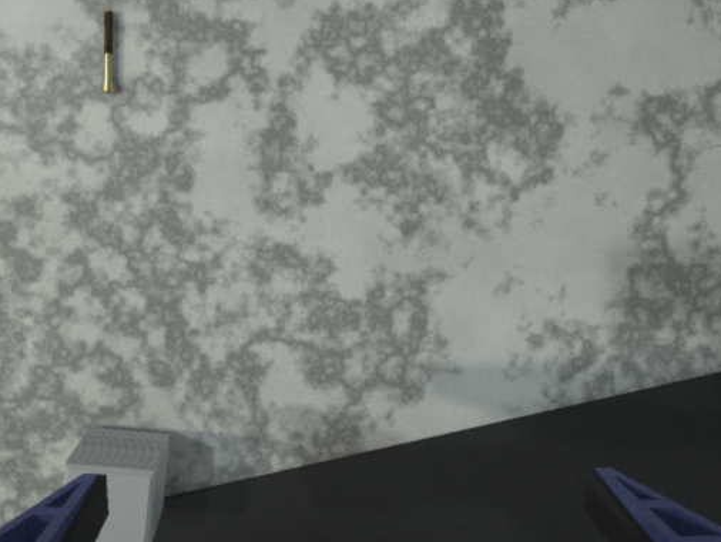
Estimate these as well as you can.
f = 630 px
Lining my fingers up with the block takes a sideways move of 7 cm left.
The camera sees the block at a depth of 20 cm.
Lining up the fingers on the bolt means moving them 8 cm left and 11 cm up.
To face the point at 151,123 head-on, the hand should translate 6 cm left and 8 cm up.
